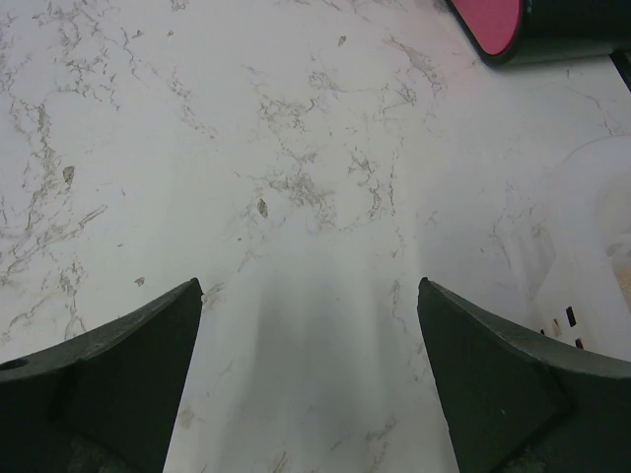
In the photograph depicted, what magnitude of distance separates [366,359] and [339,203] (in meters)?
0.09

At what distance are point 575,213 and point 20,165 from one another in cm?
30.3

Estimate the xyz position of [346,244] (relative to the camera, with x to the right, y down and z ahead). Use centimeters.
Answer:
(1.9, 0.4, 22.5)

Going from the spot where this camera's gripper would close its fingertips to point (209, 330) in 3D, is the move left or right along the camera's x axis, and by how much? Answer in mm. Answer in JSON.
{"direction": "left", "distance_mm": 52}

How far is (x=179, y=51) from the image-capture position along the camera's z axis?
30.6 centimetres

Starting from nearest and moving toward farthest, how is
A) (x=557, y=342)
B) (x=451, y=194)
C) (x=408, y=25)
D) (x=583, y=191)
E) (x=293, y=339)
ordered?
(x=557, y=342)
(x=583, y=191)
(x=293, y=339)
(x=451, y=194)
(x=408, y=25)

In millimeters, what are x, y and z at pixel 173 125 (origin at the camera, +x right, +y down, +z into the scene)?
(-98, -78, 267)

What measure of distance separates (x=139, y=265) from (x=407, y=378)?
15.6cm

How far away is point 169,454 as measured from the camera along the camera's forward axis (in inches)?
6.72

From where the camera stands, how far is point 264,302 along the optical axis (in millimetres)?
207

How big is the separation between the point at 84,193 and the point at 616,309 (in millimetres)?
265

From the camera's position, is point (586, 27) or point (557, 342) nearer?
point (557, 342)

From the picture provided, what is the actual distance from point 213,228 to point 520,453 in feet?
0.62

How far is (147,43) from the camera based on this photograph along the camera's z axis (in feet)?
1.02

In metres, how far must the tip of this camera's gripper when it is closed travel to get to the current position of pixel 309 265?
0.07

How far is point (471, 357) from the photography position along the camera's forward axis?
0.333ft

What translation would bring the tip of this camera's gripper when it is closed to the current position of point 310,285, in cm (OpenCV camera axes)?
(0.0, 0.5, 6.3)

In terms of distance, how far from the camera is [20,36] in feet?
1.02

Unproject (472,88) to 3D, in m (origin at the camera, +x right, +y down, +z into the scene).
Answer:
(0.122, -0.114, 0.293)

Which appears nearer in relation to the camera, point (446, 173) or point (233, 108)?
point (446, 173)

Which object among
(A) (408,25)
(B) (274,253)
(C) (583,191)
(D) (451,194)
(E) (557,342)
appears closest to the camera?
(E) (557,342)

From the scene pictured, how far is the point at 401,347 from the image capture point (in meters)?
0.20

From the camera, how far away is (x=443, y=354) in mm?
123

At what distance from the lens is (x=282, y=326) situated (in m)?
0.20

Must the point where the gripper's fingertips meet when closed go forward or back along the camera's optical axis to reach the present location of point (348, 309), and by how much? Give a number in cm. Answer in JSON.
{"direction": "forward", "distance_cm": 5.6}

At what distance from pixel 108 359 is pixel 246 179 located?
0.573 feet
